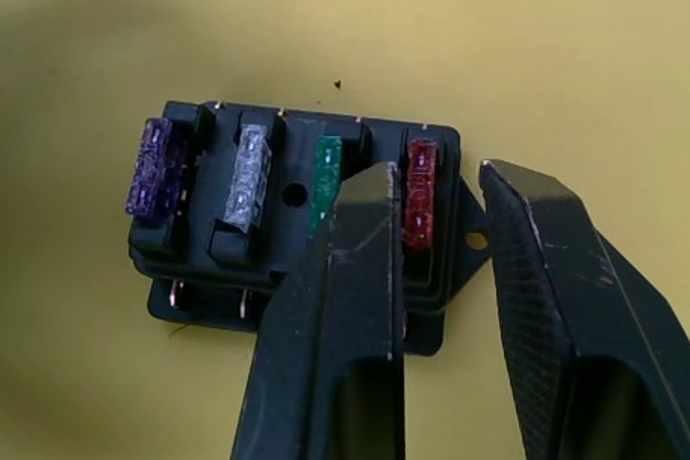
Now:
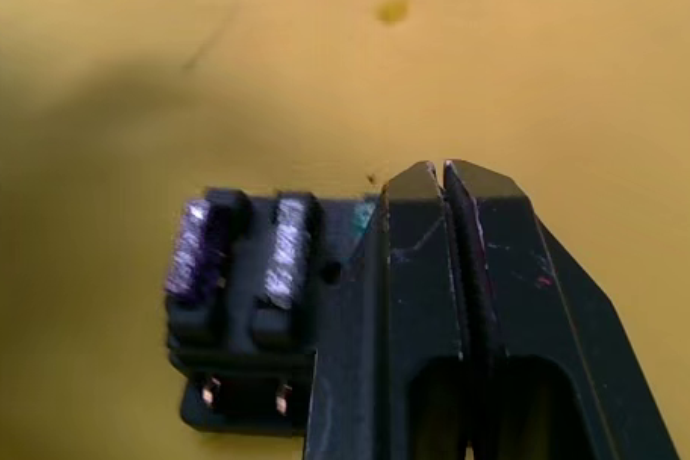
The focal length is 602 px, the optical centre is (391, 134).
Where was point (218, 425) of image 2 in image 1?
[185, 320]
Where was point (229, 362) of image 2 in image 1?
[191, 273]
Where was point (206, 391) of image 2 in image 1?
[172, 291]
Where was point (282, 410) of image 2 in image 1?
[243, 316]
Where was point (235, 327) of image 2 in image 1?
[196, 244]
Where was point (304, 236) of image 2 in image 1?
[264, 157]
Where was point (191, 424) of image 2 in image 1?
[159, 317]
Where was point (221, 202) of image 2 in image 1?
[182, 118]
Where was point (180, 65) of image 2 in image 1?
out of view
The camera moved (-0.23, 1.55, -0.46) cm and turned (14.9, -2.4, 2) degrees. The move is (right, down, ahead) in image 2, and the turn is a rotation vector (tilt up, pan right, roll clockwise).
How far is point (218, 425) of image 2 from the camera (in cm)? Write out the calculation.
Match in image 1: (185, 320)
Lens distortion: small
Without the rotation = (185, 320) rotated by (-14.9, 2.4, -2) degrees = (199, 515)
Parallax in y = 515 - 425 = 90 px
Pixels from centre = 515 - 134 = 381 px
Depth = (focal length * move down - pixels from centre * move ahead) / parallax = (602 * 1.55 - 381 * (-0.46)) / 90 = (933.1 - (-175.26)) / 90 = 1108.36 / 90 = 12.3 cm
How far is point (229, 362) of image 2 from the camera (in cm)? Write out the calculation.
Match in image 1: (191, 273)
Lens distortion: small
Without the rotation = (191, 273) rotated by (-14.9, 2.4, -2) degrees = (208, 457)
Parallax in y = 457 - 362 = 95 px
Pixels from centre = 457 - 134 = 323 px
Depth = (focal length * move down - pixels from centre * move ahead) / parallax = (602 * 1.55 - 323 * (-0.46)) / 95 = (933.1 - (-148.58)) / 95 = 1081.68 / 95 = 11.4 cm
